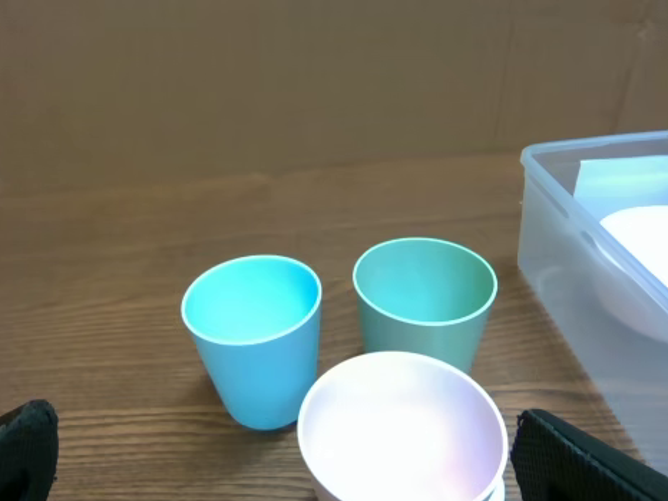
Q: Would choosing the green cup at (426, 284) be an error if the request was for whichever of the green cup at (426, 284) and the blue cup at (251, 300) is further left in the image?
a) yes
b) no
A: a
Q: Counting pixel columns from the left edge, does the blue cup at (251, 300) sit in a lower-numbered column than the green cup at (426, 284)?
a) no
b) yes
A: b
